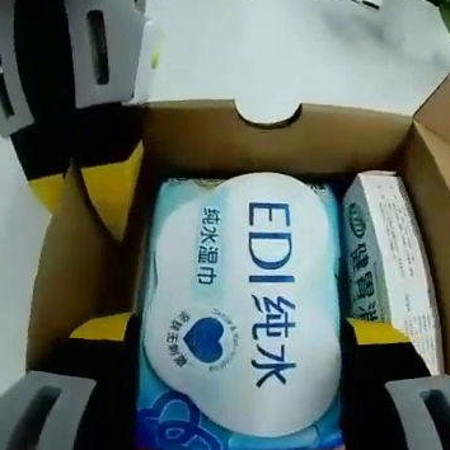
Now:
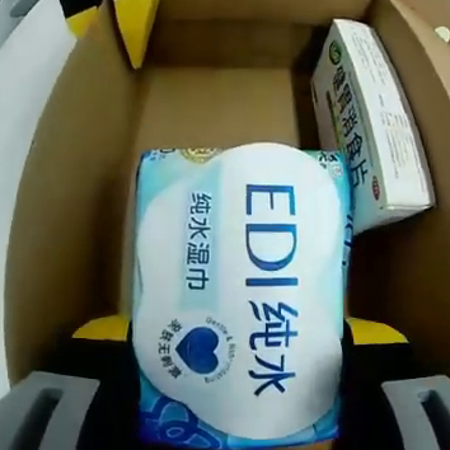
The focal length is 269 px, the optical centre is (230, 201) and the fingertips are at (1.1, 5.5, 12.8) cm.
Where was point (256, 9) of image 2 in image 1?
[268, 153]
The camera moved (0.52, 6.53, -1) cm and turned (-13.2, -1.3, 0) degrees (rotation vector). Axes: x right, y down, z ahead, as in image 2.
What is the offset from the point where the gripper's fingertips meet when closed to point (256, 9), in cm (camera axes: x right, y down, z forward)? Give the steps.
Match in image 1: (268, 153)
Lens distortion: too large to triangulate
Depth by eye ≈ 13.4 cm
Right of the camera ≈ 1.6 cm
Down from the camera ≈ -11.8 cm
Offset = (right, down, depth) − fingertips = (1.6, -11.8, 13.4) − (1.1, 5.5, 12.8) = (0.5, -17.3, 0.6) cm
Would closing now pinch that exact spot? no
